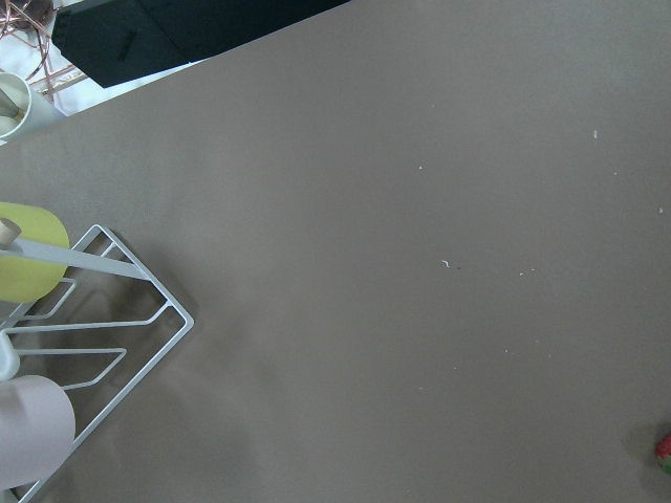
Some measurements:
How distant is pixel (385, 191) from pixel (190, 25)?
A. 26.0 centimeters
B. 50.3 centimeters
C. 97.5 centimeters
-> A
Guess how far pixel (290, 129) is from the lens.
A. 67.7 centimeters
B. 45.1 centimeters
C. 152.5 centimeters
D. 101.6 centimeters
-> B
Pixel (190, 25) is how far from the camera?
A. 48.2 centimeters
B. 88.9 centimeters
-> A
